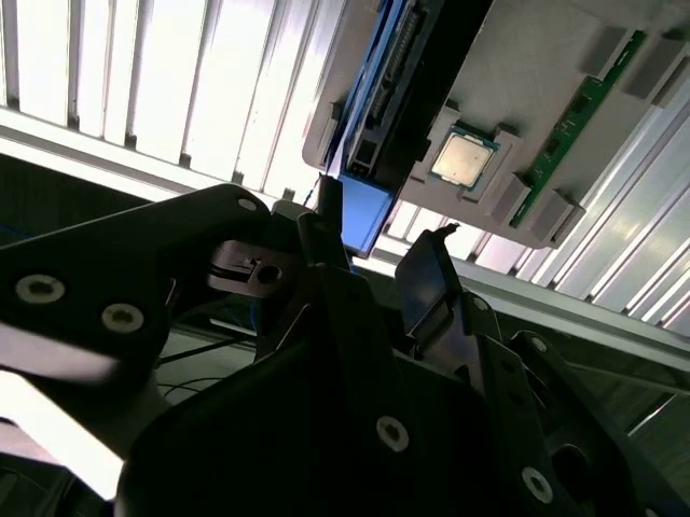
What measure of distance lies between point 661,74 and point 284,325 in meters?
0.280

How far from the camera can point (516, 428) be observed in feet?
0.247

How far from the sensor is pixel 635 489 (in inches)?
3.08

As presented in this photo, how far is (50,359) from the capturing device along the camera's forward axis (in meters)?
0.060

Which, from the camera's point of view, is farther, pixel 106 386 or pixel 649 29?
pixel 649 29

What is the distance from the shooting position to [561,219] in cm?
29.9

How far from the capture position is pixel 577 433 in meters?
0.093

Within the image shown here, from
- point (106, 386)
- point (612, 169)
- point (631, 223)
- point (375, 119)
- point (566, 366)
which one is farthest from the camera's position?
point (631, 223)

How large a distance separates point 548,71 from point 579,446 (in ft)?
0.827

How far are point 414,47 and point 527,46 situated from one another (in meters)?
0.171

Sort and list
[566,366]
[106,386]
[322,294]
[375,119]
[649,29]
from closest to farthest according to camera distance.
[106,386], [322,294], [566,366], [375,119], [649,29]

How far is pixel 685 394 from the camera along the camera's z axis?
1.527 metres

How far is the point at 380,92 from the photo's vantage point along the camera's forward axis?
0.140 meters

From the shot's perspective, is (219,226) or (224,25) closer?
(219,226)

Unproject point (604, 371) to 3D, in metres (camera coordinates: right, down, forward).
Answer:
(0.882, 0.390, 1.429)

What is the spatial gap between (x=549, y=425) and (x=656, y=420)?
1998 millimetres

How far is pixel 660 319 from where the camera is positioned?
383mm

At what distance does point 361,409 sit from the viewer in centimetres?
6.5

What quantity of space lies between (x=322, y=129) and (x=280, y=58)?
0.052 m

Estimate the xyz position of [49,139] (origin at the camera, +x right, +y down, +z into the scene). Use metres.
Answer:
(-0.213, -0.084, 0.305)

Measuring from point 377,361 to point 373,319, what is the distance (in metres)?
0.012

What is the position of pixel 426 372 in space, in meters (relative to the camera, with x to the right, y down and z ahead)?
(0.017, 0.024, 0.088)

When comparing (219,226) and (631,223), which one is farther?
(631,223)
